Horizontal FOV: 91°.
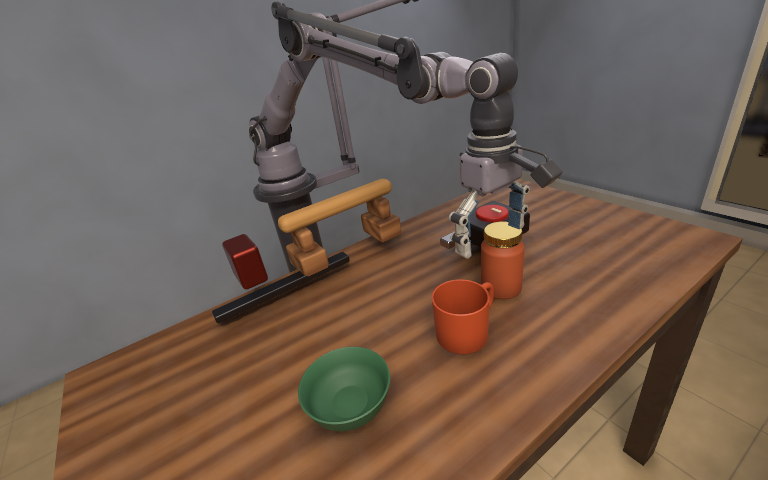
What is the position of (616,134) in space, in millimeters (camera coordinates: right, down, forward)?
(1445, -656, 2339)

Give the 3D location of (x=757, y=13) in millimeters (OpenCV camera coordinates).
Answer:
(1652, -1002, 1664)

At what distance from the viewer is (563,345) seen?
1.944 ft

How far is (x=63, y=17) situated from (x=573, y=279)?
1.881 metres

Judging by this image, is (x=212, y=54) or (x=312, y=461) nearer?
(x=312, y=461)

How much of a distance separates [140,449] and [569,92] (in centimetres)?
280.3

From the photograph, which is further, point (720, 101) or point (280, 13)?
point (720, 101)

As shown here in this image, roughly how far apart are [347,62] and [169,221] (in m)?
1.546

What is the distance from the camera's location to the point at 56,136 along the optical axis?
1.468 meters

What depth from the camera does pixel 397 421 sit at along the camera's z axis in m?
0.517

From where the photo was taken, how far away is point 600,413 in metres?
1.276

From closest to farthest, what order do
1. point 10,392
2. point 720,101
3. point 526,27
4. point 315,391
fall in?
point 315,391
point 10,392
point 720,101
point 526,27

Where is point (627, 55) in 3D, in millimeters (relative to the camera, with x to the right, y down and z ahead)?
(1378, -1044, 2130)

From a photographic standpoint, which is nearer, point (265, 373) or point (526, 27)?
point (265, 373)

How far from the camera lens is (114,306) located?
179.2 centimetres

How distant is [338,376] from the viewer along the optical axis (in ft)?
1.900

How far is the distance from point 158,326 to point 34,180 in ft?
2.787

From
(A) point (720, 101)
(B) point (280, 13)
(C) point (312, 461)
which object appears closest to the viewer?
(C) point (312, 461)

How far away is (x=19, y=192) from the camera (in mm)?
1462

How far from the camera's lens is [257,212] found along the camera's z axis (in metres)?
2.032

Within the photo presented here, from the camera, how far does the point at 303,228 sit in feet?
2.600

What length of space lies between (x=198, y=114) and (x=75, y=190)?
58.8cm

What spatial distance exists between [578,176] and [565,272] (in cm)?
221.6
